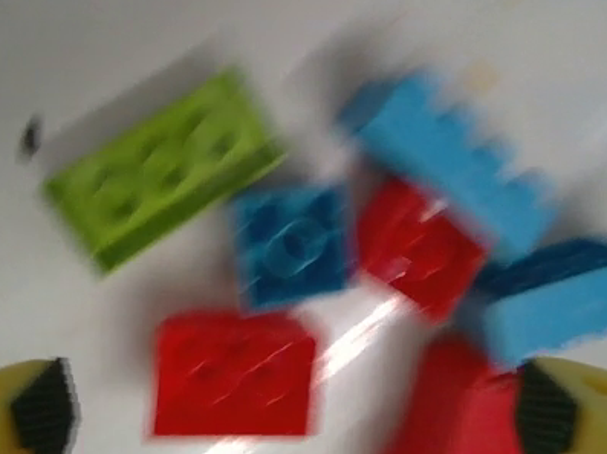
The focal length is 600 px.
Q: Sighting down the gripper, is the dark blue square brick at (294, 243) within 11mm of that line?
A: No.
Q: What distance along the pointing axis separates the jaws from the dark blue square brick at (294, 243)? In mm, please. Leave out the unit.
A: 77
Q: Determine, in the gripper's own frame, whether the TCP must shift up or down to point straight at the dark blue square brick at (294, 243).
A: down
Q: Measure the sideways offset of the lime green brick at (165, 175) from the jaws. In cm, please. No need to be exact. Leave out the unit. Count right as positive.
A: -3
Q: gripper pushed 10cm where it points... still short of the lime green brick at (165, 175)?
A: No.
